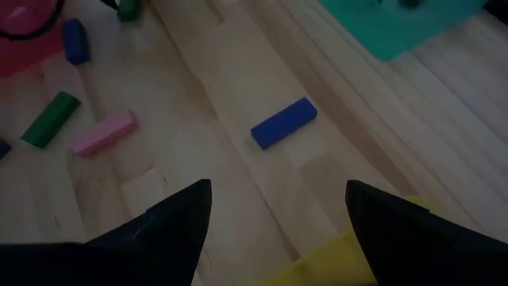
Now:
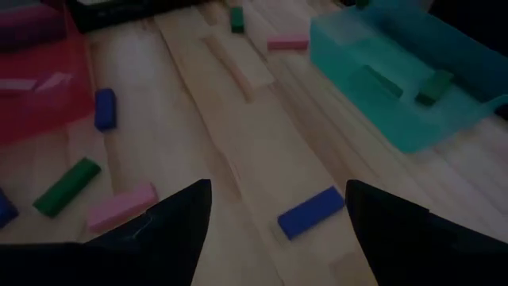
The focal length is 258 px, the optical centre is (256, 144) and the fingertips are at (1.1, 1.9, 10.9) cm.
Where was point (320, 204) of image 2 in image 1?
[292, 114]
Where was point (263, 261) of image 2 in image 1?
[239, 170]
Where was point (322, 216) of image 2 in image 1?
[293, 125]
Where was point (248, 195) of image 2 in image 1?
[223, 113]
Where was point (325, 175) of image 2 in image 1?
[298, 88]
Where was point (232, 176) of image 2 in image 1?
[208, 98]
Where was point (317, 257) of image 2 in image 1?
[289, 163]
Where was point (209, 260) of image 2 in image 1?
[188, 172]
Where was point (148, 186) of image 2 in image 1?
[127, 113]
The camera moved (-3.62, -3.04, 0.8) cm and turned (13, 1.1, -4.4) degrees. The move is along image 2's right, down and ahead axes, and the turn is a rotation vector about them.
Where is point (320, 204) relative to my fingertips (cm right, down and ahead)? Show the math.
Match in image 1: (292, 114)
Lens distortion: small
Corrected for the turn = (292, 114) rotated by (-13, -1.1, 4.4) degrees = (287, 175)
Shift in x = 287 - 320 = -33 px
Pixels from centre = 287 - 256 = 31 px
Depth = (focal length · move right - pixels from centre · move ahead) / shift = (258 · (-3.62) - 31 · 0.8) / (-33) = (-933.96 - 24.8) / (-33) = -958.76 / (-33) = 29.1 cm
Right of the camera = (x - centre x) · depth / focal length = (320 - 256) · 29.1 / 258 = 7.2 cm
Down from the camera = (y - centre y) · depth / focal length = (204 - 144) · 29.1 / 258 = 6.8 cm
From the fingertips = (right, down, depth) - fingertips = (7.2, 6.8, 29.1) - (1.1, 1.9, 10.9) = (6.1, 4.9, 18.2) cm
Would closing now pinch that exact spot? no
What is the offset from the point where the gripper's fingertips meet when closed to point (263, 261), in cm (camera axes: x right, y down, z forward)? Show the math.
Match in image 1: (239, 170)
Lens distortion: small
Corrected for the turn = (239, 170) rotated by (-13, -1.1, 4.4) degrees = (229, 230)
Shift in x = 229 - 263 = -34 px
Pixels from centre = 229 - 256 = -27 px
Depth = (focal length · move right - pixels from centre · move ahead) / shift = (258 · (-3.62) - (-27) · 0.8) / (-34) = (-933.96 - (-21.6)) / (-34) = -912.36 / (-34) = 26.8 cm
Right of the camera ≈ 0.8 cm
Down from the camera ≈ 12.3 cm
From the fingertips = (right, down, depth) - fingertips = (0.8, 12.3, 26.8) - (1.1, 1.9, 10.9) = (-0.3, 10.4, 15.9) cm
Would closing now pinch that exact spot? no
